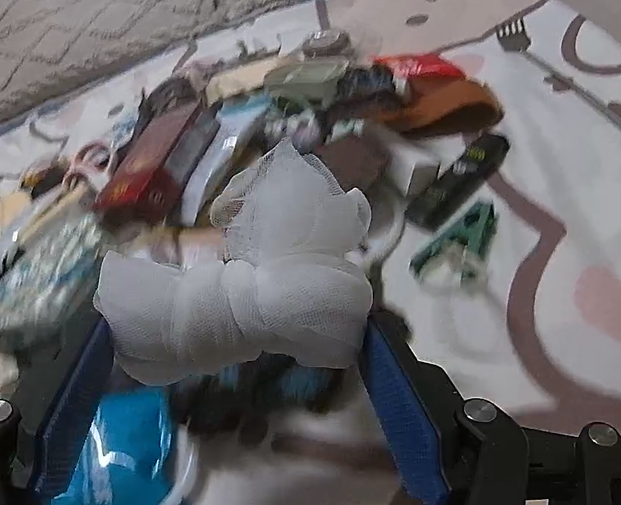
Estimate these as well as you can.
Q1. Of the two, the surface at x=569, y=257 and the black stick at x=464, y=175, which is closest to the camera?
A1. In this photo, of the surface at x=569, y=257 and the black stick at x=464, y=175, the one closer to the camera is the surface at x=569, y=257.

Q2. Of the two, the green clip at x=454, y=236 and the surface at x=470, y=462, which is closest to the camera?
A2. In this photo, of the green clip at x=454, y=236 and the surface at x=470, y=462, the one closer to the camera is the surface at x=470, y=462.

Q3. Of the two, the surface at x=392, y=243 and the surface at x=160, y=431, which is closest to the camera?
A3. In this photo, of the surface at x=392, y=243 and the surface at x=160, y=431, the one closer to the camera is the surface at x=160, y=431.

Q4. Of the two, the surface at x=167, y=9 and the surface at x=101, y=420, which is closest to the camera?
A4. In this photo, of the surface at x=167, y=9 and the surface at x=101, y=420, the one closer to the camera is the surface at x=101, y=420.

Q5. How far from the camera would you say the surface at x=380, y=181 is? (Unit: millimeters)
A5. The surface at x=380, y=181 is at a depth of 262 mm.

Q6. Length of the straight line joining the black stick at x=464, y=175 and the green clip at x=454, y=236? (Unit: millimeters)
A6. From the black stick at x=464, y=175 to the green clip at x=454, y=236 it is 45 mm.

